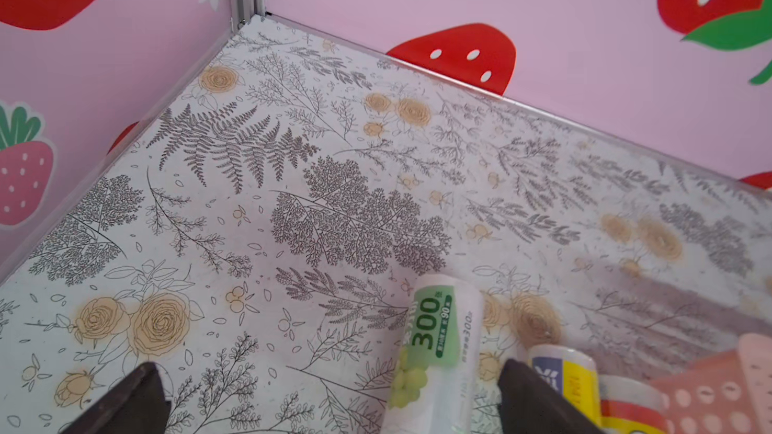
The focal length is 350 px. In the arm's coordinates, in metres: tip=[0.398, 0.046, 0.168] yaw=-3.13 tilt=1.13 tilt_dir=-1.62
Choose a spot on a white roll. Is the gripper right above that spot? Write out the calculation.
White roll: at (434, 370)
Where the gripper would land: (308, 424)
Offset right in the picture ≈ 0.071 m
Offset up in the picture ≈ 0.022 m
Picture right, in the arm's axes = (cos(yaw), sin(yaw)) = (cos(-3.13), sin(-3.13)) = (-1.000, -0.012)
Picture up, in the arm's axes = (-sin(yaw), cos(yaw)) = (0.012, -1.000)
Move = offset right × picture right + offset up × picture up = 0.071 × (-1.000, -0.012) + 0.022 × (0.012, -1.000) = (-0.071, -0.023) m
Target = tip + move = (0.398, 0.046) + (-0.071, -0.023) = (0.327, 0.023) m
Distance to move = √((-0.071)² + (-0.023)²) = 0.075 m
Lined up (within 0.02 m)? 0.075 ≥ 0.02, so no
